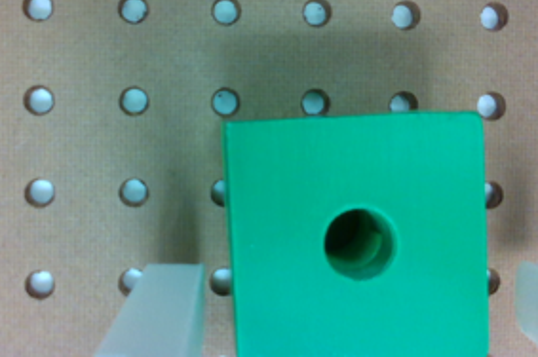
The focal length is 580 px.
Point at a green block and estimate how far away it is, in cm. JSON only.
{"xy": [358, 223], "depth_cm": 15.7}
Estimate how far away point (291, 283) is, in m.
0.134
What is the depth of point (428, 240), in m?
0.136
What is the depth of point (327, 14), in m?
0.165
